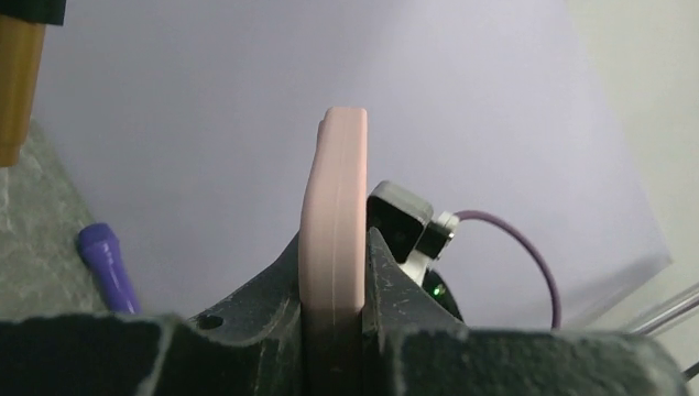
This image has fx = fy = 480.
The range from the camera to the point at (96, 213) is 78 cm.
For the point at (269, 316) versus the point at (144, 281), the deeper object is the point at (144, 281).
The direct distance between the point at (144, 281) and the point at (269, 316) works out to 80 cm.
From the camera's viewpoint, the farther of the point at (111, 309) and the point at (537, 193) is the point at (537, 193).
